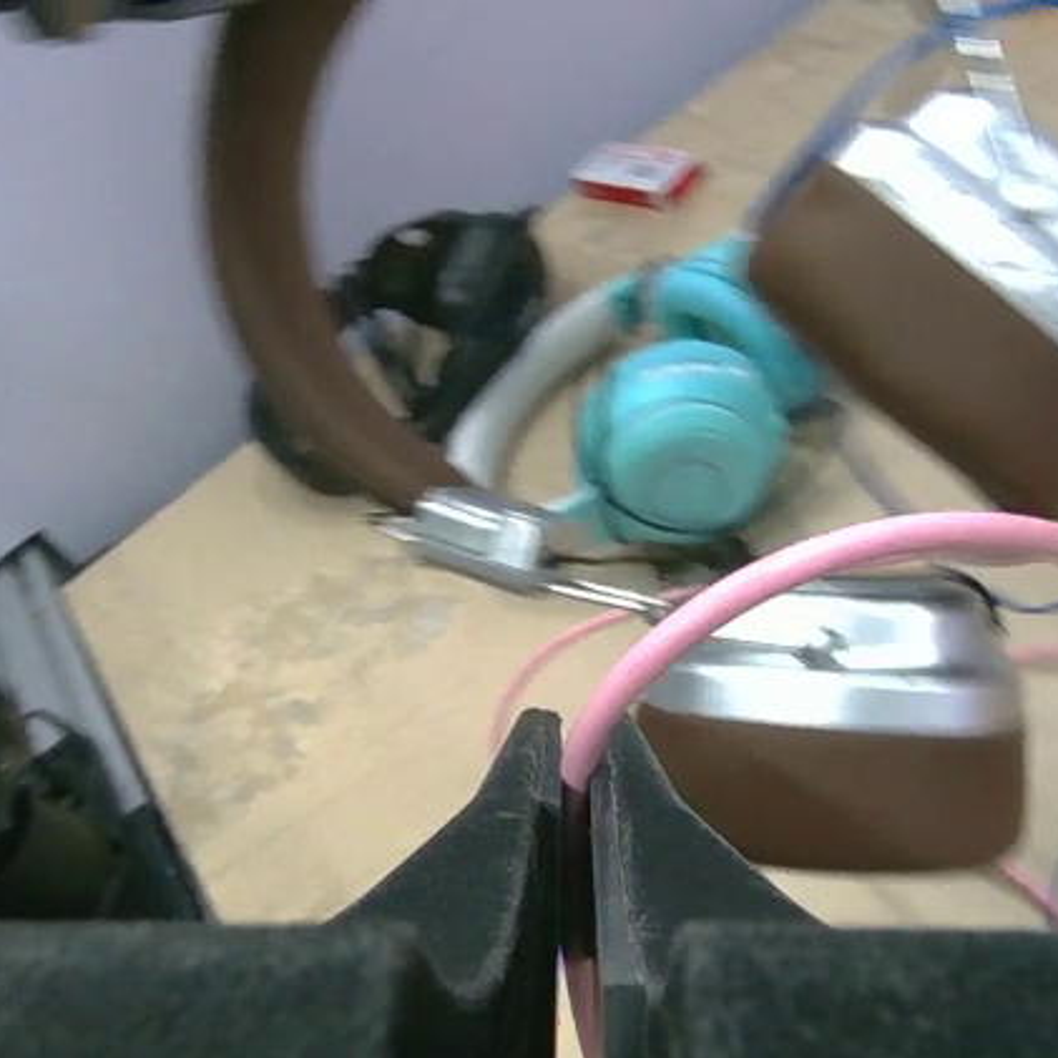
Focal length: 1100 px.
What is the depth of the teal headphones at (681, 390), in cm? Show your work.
Physical size ~ 8.2 cm
Edges: (605, 370), (795, 420)
Size in pixels = sqrt((795 - 605)**2 + (420 - 370)**2) = 196 px
Depth = focal length * physical size / size in pixels = 1100 * 8.2 / 196 = 46.0 cm
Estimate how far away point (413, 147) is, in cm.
68.5
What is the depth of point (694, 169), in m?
0.656
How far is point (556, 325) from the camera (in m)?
0.572
